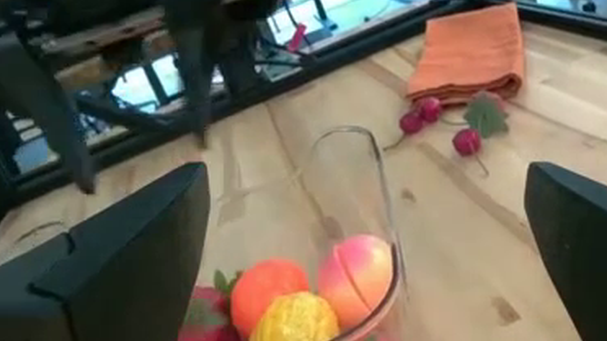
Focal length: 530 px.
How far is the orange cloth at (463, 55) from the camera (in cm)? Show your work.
Physical span ≈ 11.9 cm
Endpoints: (420, 61), (522, 48)
Span in the image = √((522 - 420)² + (61 - 48)²) = 103 px
Depth = focal length × physical span / span in the image = 530 × 11.9 / 103 = 61.2 cm
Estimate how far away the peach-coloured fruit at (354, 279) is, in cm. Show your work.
Physical span ≈ 4.4 cm
Endpoints: (325, 299), (390, 256)
Span in the image = √((390 - 325)² + (299 - 256)²) = 78 px
Depth = focal length × physical span / span in the image = 530 × 4.4 / 78 = 29.9 cm
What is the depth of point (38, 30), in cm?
25.7
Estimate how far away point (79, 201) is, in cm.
66.0
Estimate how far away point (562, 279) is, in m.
0.095
